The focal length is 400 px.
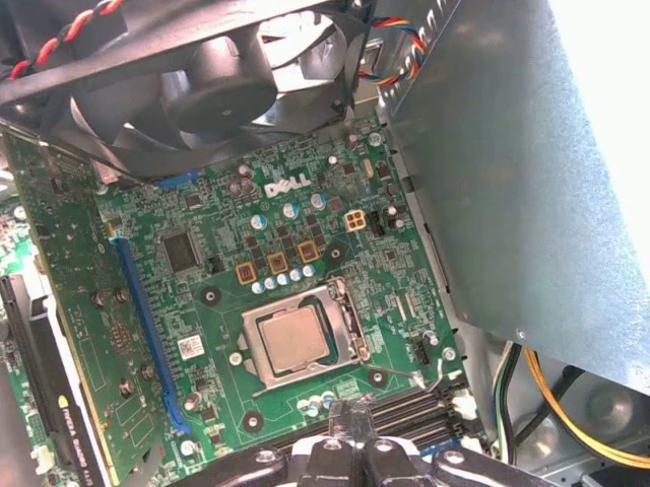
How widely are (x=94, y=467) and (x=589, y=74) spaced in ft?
0.676

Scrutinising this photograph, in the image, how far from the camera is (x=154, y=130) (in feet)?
0.502

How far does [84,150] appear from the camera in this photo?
5.09 inches

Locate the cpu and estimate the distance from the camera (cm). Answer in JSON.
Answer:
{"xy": [296, 340], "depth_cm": 22.3}

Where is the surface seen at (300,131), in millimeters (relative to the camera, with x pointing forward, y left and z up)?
(180, 10, 53)

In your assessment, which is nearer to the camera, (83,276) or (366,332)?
(83,276)

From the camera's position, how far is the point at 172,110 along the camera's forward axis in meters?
0.123

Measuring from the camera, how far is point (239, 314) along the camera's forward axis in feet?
0.749

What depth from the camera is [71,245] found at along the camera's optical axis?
17.5 centimetres

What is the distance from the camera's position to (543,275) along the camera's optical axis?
0.448 ft

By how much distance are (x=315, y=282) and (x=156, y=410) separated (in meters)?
0.104

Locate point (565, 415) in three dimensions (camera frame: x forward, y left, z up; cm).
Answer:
(19.7, -12.0, -8.3)

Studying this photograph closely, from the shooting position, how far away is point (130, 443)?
0.169 m

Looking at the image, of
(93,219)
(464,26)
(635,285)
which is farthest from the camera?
(93,219)

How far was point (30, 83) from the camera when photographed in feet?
0.284

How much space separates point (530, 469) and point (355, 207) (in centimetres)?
19.2

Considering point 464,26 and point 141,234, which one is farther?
point 141,234

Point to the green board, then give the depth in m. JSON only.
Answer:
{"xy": [218, 279], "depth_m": 0.228}

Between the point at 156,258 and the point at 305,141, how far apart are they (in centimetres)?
10.7
